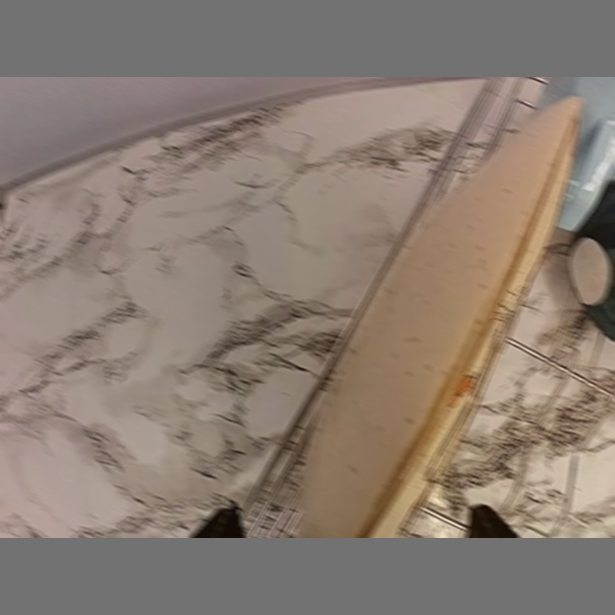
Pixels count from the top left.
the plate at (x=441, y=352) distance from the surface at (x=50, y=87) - 39 cm.
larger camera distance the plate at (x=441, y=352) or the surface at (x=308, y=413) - The surface at (x=308, y=413).
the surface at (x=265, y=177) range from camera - 31 cm.
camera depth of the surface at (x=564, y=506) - 21 cm.
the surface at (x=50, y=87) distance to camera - 29 cm.
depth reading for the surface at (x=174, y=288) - 29 cm.
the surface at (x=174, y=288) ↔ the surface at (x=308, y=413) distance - 13 cm.
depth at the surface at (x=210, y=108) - 35 cm.
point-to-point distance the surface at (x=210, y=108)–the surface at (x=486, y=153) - 24 cm.
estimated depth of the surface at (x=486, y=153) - 29 cm.
